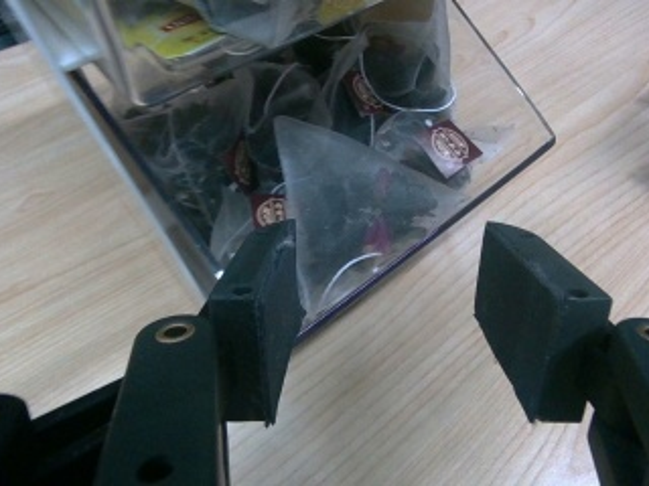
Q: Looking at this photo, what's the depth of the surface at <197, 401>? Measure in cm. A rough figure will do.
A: approximately 6 centimeters
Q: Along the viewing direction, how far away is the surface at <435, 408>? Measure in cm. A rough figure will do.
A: approximately 18 centimeters
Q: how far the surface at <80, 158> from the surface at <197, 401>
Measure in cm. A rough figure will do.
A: approximately 28 centimeters
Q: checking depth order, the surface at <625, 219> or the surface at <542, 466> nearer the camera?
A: the surface at <542, 466>
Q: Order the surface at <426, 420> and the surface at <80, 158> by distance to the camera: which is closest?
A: the surface at <426, 420>
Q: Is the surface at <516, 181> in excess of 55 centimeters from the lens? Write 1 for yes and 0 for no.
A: 0
